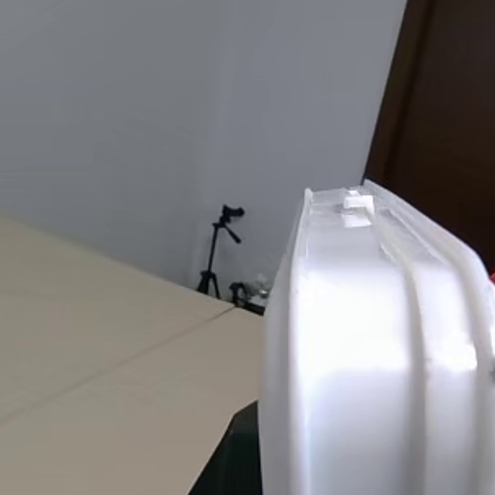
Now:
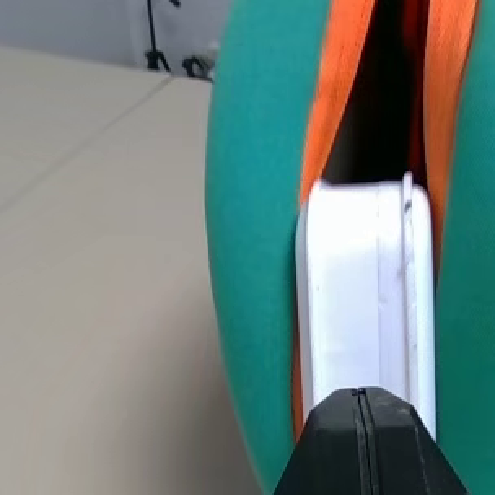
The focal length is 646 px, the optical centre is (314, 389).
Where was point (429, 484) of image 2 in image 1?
on the gripper
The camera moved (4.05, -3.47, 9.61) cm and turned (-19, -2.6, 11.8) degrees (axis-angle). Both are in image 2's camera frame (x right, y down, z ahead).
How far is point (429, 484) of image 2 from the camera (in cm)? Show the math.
Same point in image 1: it moves with the camera, so can't triangulate
Depth by eye ≈ 9.2 cm
